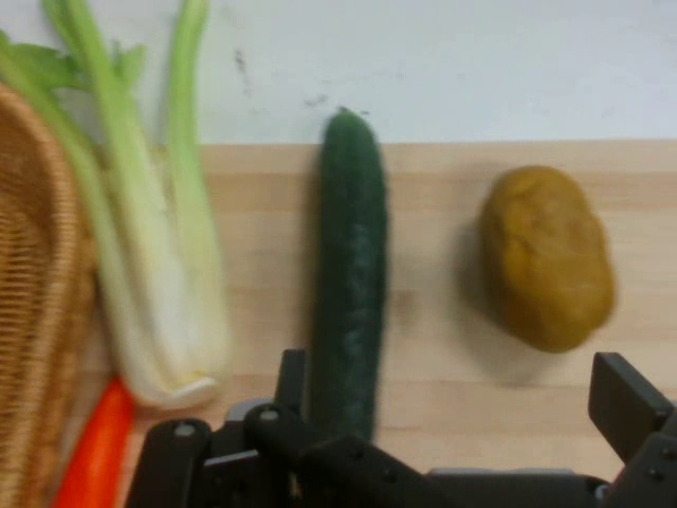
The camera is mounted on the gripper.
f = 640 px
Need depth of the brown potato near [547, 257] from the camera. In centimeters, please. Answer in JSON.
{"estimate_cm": 29.2}
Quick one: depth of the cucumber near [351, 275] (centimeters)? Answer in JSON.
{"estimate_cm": 31.4}
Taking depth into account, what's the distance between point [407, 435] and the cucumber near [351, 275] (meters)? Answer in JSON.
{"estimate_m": 0.087}
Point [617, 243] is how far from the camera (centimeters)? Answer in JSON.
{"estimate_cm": 35.4}
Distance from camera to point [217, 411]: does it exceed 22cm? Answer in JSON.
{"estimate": true}
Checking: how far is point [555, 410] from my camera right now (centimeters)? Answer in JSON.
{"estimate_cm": 32.5}
